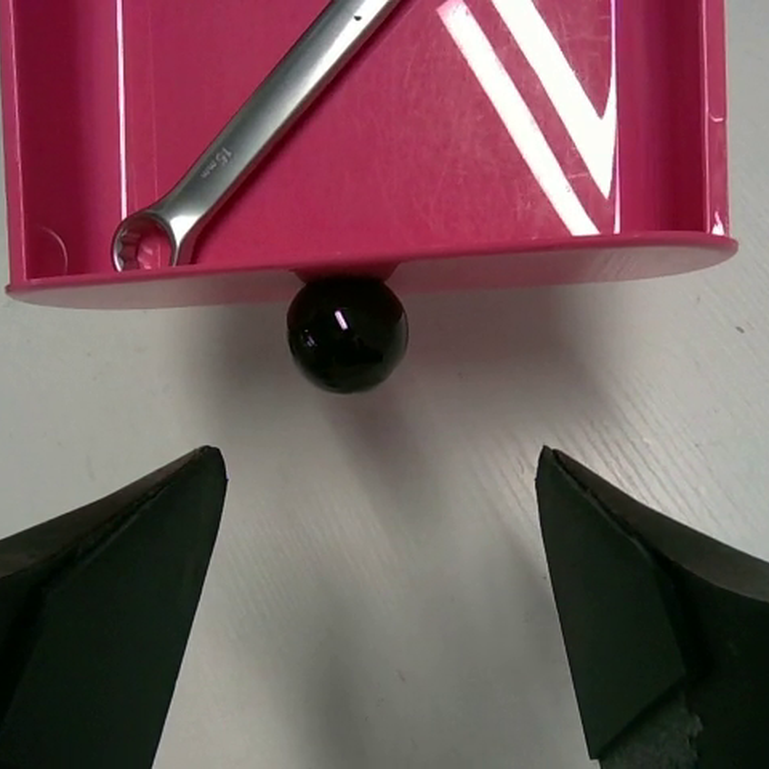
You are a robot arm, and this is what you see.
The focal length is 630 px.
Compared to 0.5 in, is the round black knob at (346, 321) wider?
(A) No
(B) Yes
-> B
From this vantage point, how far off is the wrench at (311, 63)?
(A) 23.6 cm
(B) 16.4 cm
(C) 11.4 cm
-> B
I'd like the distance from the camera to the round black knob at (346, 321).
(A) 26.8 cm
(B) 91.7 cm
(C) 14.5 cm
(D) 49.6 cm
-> C
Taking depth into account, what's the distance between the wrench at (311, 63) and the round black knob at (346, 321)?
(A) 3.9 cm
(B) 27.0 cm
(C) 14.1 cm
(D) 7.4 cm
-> D
